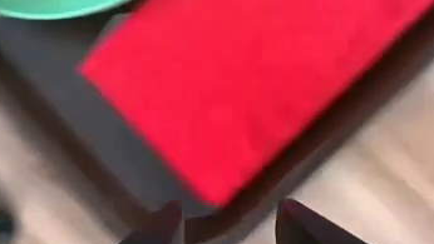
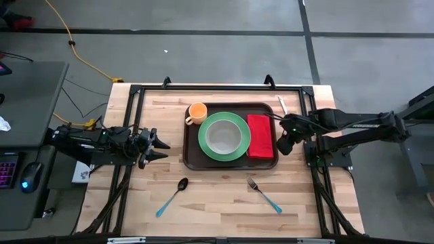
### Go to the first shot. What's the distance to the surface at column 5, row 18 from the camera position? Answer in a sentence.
Relative to the camera, the surface at column 5, row 18 sits at a depth of 28.9 cm.

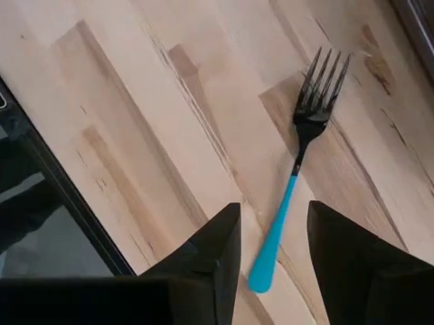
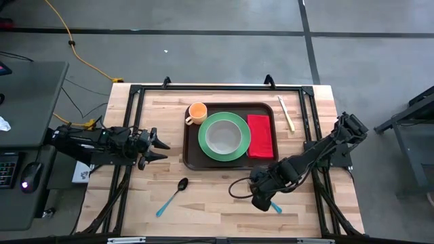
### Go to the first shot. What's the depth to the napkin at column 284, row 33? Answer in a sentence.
The distance from the camera to the napkin at column 284, row 33 comes out to 24.2 cm.

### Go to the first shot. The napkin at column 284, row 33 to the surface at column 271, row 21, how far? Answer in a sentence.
Measured in 3D, the distance from the napkin at column 284, row 33 to the surface at column 271, row 21 is 1.0 cm.

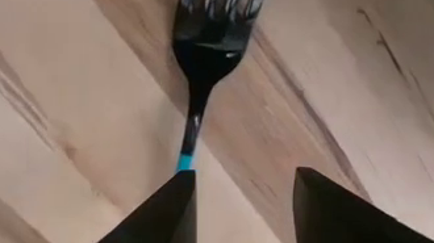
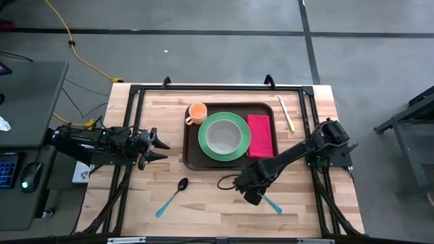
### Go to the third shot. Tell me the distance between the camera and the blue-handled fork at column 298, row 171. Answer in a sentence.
By my estimate, the blue-handled fork at column 298, row 171 is 23.0 cm from the camera.

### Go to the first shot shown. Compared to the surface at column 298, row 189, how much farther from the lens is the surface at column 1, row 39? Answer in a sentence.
The offset in depth of the surface at column 1, row 39 relative to the surface at column 298, row 189 is 5.8 cm.

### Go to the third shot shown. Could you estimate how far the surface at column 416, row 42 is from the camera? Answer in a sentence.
The camera is separated from the surface at column 416, row 42 by 17.0 cm.

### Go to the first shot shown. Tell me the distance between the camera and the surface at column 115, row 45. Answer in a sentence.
The depth at the surface at column 115, row 45 is 24.8 cm.

